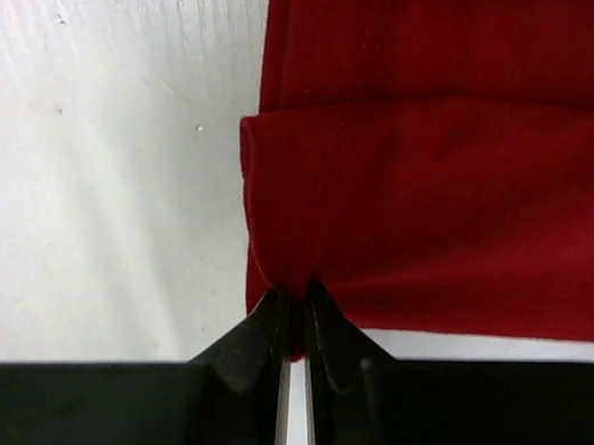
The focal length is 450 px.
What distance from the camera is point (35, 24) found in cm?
11.9

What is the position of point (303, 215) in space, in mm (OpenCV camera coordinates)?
(2, -2, 137)

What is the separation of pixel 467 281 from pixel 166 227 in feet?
0.329

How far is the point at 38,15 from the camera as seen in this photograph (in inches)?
4.63

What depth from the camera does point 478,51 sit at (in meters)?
0.114

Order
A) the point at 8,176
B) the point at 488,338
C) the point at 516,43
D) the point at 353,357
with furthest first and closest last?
the point at 488,338 > the point at 8,176 > the point at 516,43 > the point at 353,357

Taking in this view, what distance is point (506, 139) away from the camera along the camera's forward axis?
0.123m

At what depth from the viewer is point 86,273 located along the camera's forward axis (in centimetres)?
16.5

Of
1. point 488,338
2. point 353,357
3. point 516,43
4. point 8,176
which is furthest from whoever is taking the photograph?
point 488,338

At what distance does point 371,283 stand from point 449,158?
0.155 feet

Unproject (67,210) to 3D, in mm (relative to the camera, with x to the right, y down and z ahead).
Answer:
(-77, -4, 150)

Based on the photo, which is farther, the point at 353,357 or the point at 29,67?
the point at 29,67

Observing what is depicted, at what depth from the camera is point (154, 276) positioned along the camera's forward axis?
163mm

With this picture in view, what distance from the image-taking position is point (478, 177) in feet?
0.420

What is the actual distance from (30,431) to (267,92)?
0.344 ft

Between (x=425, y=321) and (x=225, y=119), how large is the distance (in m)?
0.096

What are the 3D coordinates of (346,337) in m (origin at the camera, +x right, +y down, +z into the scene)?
(0.010, 0.024, 0.093)

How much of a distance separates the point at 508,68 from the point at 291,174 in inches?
2.50

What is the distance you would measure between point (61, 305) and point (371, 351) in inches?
5.44

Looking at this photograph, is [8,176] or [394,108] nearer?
[394,108]

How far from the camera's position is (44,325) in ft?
0.594

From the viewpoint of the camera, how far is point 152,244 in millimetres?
155
